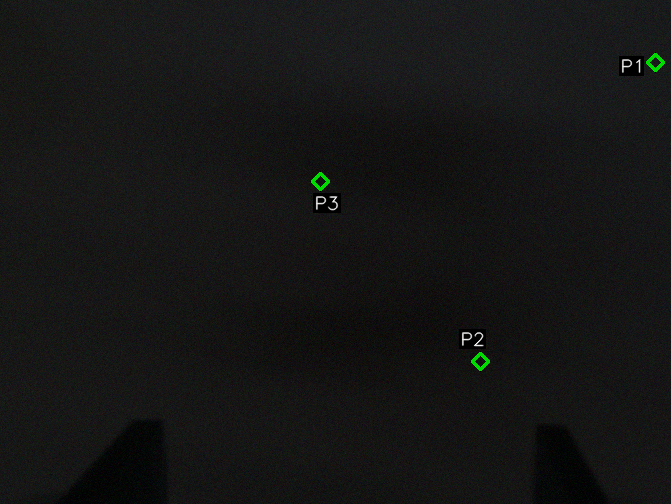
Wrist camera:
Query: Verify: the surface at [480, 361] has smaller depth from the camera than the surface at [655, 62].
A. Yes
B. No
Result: B.
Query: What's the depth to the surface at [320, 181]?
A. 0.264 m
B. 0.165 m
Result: A.
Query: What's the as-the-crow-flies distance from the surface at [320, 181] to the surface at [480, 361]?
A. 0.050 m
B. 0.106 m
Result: B.
